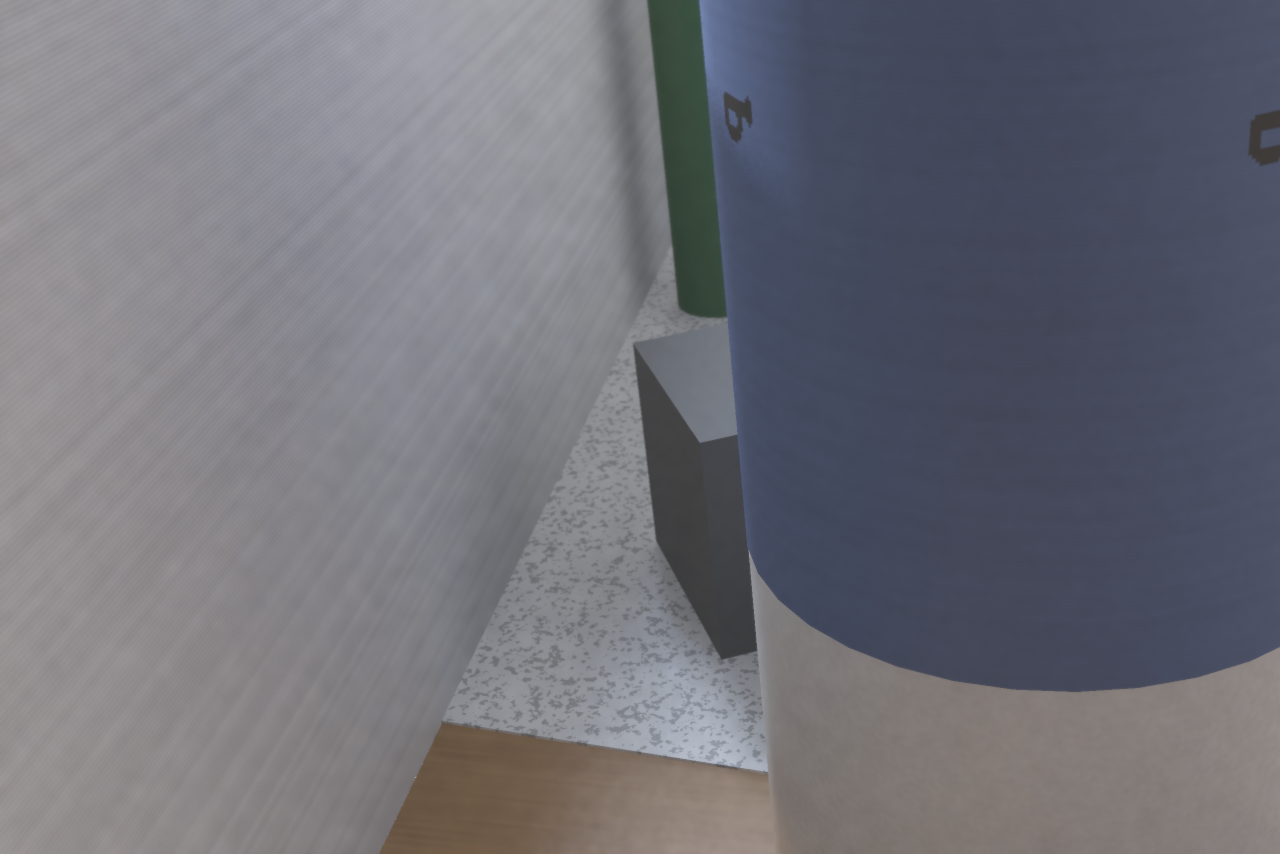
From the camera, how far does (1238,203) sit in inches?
4.77

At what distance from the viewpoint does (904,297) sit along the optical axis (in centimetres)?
12.9

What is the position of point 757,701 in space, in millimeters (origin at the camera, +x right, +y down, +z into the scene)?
(15, 35, 209)

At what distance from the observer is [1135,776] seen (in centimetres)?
14.4

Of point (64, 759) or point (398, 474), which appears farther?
point (398, 474)

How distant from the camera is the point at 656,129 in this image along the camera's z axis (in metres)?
0.339

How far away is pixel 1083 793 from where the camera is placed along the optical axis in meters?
0.145

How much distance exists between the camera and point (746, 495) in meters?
0.161

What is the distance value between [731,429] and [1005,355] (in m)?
0.080

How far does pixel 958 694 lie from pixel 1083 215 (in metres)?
0.046

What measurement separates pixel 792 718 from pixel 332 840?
53 mm

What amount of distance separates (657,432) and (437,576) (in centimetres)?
3.8

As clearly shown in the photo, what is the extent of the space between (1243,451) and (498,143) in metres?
0.132

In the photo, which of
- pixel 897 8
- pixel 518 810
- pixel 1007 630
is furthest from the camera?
pixel 518 810

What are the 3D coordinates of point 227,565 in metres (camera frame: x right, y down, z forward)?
(-0.039, 0.013, 0.155)

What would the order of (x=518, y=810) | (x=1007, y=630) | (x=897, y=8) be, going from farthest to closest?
(x=518, y=810)
(x=1007, y=630)
(x=897, y=8)

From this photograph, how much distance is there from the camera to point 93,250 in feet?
0.434

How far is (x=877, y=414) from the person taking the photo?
13.5 centimetres

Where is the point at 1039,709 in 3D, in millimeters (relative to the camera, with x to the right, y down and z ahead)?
(35, 24, 142)

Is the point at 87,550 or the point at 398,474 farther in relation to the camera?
the point at 398,474

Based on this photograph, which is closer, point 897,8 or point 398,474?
point 897,8

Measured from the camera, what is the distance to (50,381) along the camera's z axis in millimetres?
127

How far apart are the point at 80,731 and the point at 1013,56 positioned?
0.088 meters
